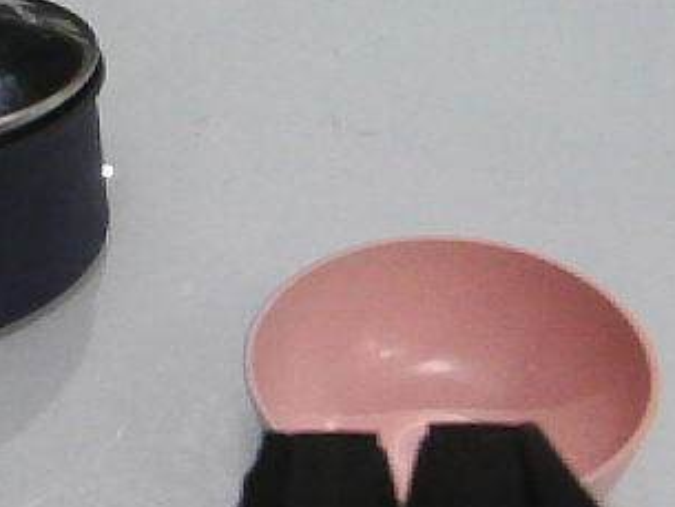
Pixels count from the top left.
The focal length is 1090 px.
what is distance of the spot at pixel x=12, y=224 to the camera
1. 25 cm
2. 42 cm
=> 2. 42 cm
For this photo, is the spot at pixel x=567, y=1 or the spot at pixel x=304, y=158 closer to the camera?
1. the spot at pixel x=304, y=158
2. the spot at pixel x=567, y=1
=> 1. the spot at pixel x=304, y=158
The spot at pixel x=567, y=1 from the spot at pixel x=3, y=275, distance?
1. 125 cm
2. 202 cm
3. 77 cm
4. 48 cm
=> 4. 48 cm
